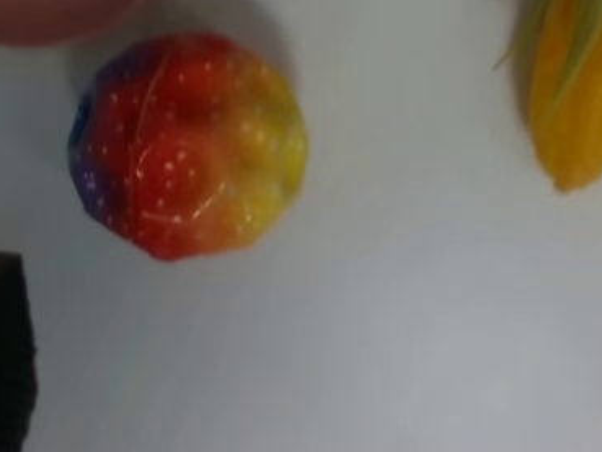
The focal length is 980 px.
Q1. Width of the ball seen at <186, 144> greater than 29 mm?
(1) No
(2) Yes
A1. (2)

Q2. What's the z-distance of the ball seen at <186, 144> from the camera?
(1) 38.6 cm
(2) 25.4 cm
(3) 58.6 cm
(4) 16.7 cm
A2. (2)

